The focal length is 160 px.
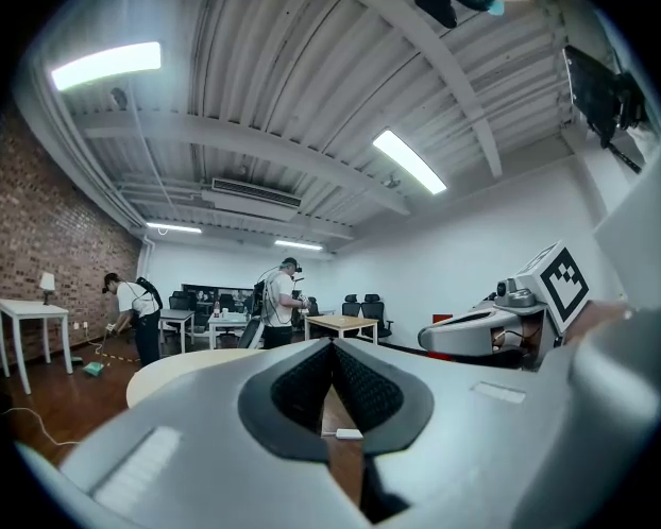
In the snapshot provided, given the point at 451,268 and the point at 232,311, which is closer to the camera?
the point at 451,268

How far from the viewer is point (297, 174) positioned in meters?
2.316

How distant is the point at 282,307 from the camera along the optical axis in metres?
1.717

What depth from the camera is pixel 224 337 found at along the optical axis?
3714 mm

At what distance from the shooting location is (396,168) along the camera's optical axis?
212.5cm

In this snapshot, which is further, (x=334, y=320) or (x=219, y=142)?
(x=334, y=320)

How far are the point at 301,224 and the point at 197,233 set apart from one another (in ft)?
8.920

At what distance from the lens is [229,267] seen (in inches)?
166.87

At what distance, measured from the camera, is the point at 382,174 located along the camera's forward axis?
2294 mm

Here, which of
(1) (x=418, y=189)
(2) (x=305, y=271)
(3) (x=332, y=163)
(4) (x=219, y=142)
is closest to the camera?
(4) (x=219, y=142)

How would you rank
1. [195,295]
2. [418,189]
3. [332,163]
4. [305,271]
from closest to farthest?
[332,163]
[418,189]
[195,295]
[305,271]

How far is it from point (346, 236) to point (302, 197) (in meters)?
1.753

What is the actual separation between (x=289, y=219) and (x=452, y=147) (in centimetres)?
299.5

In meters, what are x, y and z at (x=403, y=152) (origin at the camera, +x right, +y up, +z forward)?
(0.661, 1.019, 1.200)

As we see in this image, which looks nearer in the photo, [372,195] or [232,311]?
[372,195]

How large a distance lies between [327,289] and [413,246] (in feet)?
10.767

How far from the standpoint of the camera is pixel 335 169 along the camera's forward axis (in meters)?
1.997

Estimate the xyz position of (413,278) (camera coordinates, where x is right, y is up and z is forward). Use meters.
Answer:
(1.665, -0.293, 2.984)

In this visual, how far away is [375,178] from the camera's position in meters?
2.412

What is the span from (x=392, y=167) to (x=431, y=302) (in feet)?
7.932

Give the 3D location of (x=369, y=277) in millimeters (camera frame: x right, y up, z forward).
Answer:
(985, -340, 3997)

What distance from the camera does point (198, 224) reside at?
3.623m

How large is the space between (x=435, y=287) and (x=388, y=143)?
8.215ft
